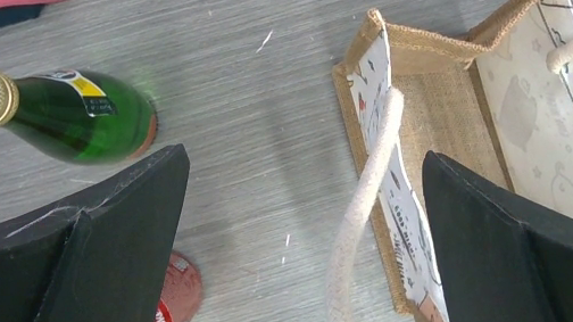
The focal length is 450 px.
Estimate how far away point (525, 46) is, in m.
0.301
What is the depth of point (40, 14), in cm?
39.4
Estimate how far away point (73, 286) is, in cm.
7.9
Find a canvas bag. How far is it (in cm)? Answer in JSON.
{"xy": [508, 99], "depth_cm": 34.0}
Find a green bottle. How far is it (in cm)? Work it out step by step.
Pixel: (84, 116)
Opposite edges: (51, 154), (52, 72)
Size in pixels = sqrt((52 - 51)**2 + (154 - 72)**2) = 82 px
Real size ~ 5.0 cm
Depth = focal length * real size / size in pixels = 450 * 5.0 / 82 = 27.4 cm
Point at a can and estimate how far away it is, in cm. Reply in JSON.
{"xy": [180, 300], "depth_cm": 30.6}
